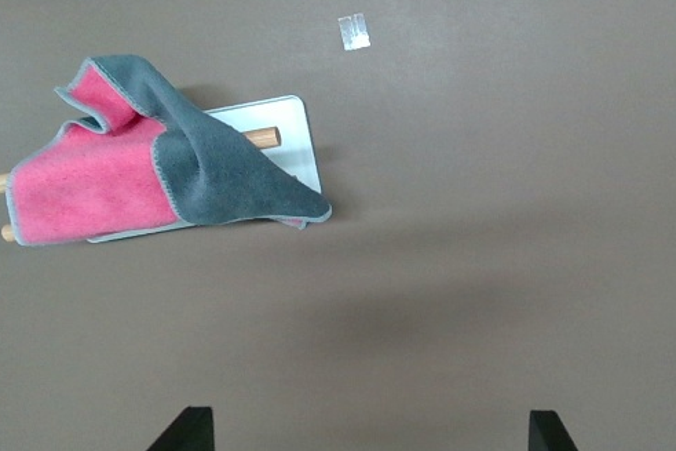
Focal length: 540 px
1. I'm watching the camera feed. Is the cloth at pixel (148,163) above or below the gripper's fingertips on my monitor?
above
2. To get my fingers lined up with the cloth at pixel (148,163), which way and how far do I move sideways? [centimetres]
17.1 left
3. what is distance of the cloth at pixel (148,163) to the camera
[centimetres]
37.0
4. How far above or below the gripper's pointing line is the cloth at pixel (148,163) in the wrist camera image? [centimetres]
8.1 up
